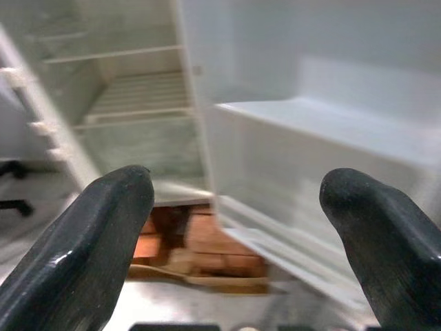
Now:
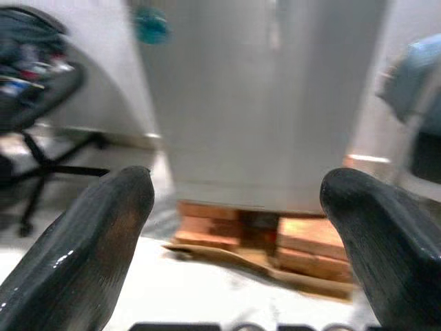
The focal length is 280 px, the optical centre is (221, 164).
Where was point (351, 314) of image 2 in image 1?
[270, 306]
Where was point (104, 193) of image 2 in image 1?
on the gripper
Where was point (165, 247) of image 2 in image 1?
hidden
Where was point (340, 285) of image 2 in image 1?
[257, 281]
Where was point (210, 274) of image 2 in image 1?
[131, 291]
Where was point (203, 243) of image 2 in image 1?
hidden
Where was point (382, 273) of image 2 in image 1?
on the gripper
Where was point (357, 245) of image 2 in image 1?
on the gripper
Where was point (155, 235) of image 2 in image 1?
hidden
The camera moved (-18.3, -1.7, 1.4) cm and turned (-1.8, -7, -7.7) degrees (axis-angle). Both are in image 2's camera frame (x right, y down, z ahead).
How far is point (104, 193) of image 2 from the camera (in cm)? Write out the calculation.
Same point in image 1: it moves with the camera, so can't triangulate
Depth by eye ~ 7.2 cm
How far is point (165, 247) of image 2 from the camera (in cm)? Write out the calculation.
Same point in image 1: hidden, so can't triangulate
Depth by eye ~ 92.7 cm
